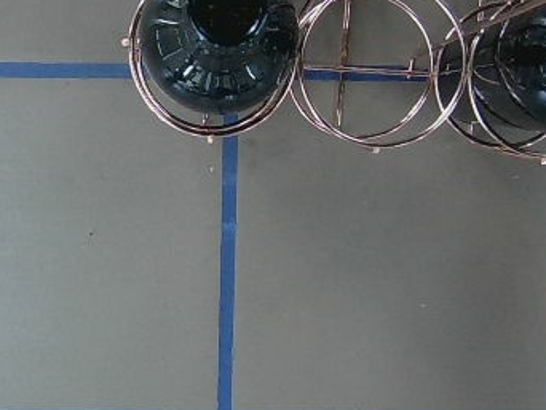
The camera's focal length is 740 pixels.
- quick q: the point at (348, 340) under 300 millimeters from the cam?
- no
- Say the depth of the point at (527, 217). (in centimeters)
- 51.6 centimeters
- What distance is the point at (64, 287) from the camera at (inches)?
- 19.6 inches
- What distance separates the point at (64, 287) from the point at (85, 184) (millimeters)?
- 73 millimeters
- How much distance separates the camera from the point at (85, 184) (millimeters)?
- 486 millimeters
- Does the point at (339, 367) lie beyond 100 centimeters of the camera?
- no
